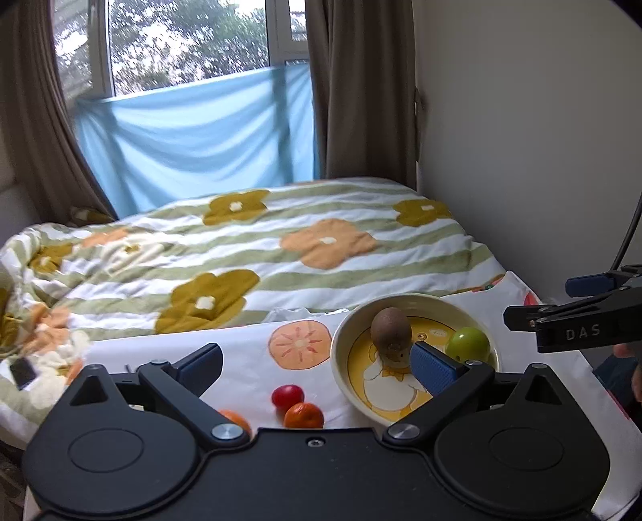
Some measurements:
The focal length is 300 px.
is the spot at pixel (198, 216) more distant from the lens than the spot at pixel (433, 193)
No.
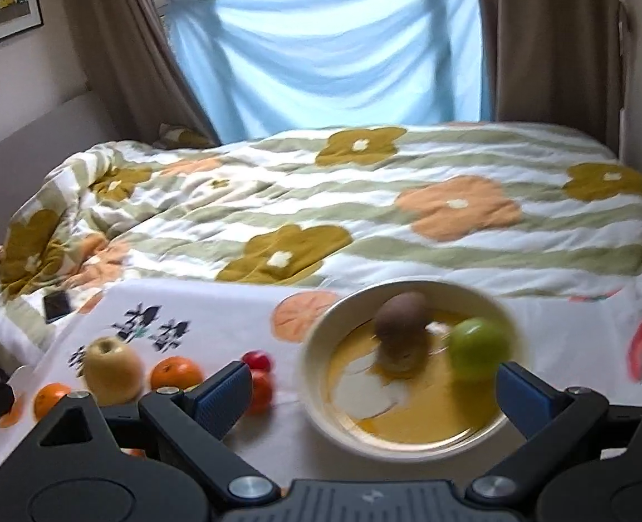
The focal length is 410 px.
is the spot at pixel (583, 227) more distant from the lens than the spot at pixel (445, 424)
Yes.
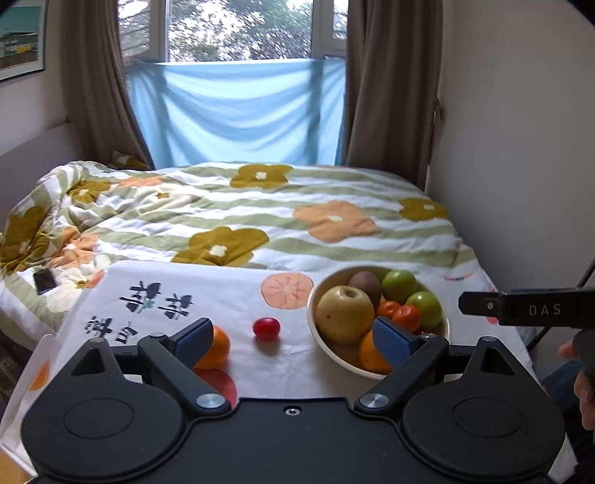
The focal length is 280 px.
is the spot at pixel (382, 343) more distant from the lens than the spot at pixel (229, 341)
No.
